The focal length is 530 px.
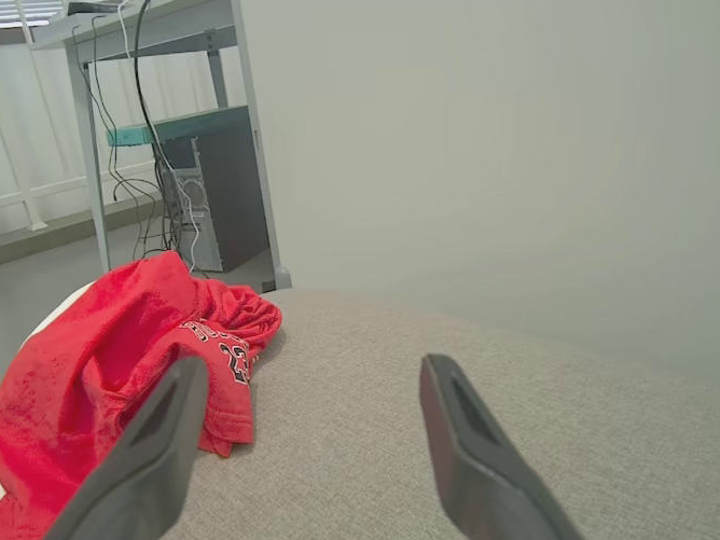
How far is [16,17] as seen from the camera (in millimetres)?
1644

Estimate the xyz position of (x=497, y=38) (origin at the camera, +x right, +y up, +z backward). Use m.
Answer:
(0.156, 0.265, -0.635)

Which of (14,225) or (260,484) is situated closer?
(260,484)

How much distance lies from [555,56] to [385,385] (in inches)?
16.90

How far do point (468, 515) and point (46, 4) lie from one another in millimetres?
2098

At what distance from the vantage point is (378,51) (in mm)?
736

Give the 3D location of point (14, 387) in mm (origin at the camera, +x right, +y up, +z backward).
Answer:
(-226, -77, -325)

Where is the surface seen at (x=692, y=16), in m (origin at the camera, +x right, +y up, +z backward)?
(0.302, 0.231, -0.514)

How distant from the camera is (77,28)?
1094 mm

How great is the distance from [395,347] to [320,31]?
1.777 ft

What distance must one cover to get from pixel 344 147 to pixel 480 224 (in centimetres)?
25.0

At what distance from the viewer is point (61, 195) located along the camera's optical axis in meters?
2.04

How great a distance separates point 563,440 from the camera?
12.55 inches

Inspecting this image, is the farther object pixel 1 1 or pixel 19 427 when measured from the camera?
pixel 1 1

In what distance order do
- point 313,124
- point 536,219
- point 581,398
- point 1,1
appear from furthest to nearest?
point 1,1
point 313,124
point 536,219
point 581,398

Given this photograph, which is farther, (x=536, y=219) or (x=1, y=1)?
(x=1, y=1)

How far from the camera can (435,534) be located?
10.04 inches

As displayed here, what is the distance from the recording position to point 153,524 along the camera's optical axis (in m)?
0.07

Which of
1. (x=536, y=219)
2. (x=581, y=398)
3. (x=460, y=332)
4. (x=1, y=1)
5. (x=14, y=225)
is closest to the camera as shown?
(x=581, y=398)

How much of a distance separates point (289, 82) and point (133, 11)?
0.37m

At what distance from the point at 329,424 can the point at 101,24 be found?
105.2 centimetres

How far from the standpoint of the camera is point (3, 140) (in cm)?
176.2

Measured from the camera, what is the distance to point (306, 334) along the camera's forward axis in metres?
0.48
